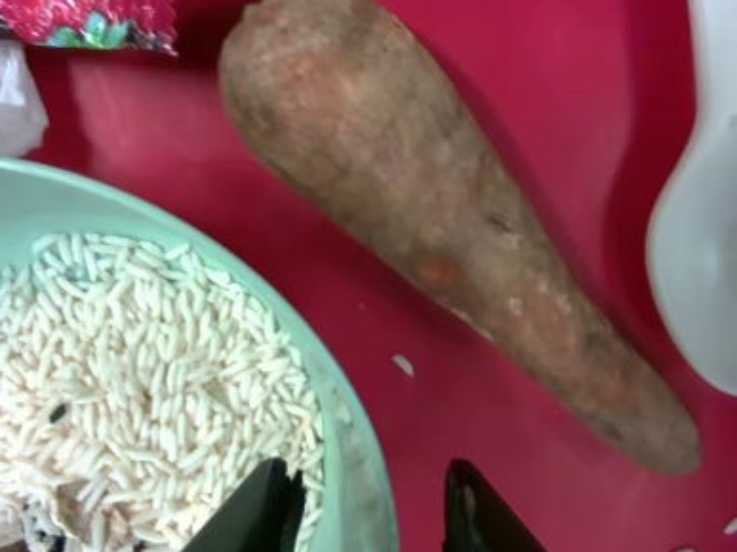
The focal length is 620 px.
### If the camera pans steadily, which direction, right or left, makes the white spoon at pixel <724, 235> drop out of view soonest?
left

### Were the red tray at pixel <543, 12> exchanged with an item placed at the very middle of the picture, in which direction, left or right, would the red tray at pixel <543, 12> be carried?
left

### Measuring x from the photo's centre, increasing to the right, is the white spoon at pixel <724, 235>'s horizontal error positive or negative?
positive

